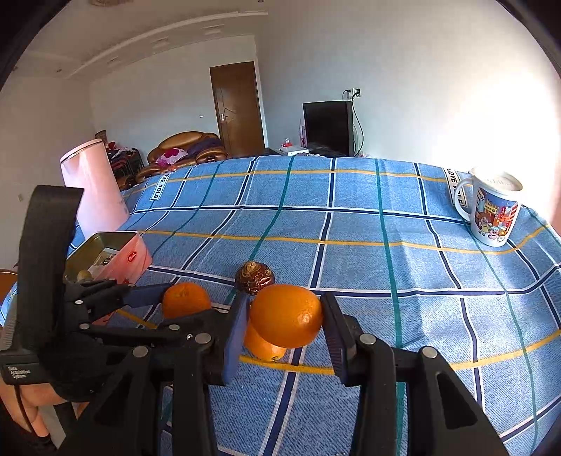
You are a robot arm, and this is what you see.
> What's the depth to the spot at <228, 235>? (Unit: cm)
About 29.4 cm from the camera.
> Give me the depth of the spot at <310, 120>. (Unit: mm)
The spot at <310, 120> sits about 1793 mm away.
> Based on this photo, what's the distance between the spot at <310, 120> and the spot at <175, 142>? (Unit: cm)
Roughly 263.0 cm.
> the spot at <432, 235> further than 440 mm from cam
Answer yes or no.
No
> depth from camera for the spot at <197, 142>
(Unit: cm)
I'd estimate 321.2 cm.
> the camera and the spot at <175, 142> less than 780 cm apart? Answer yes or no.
Yes
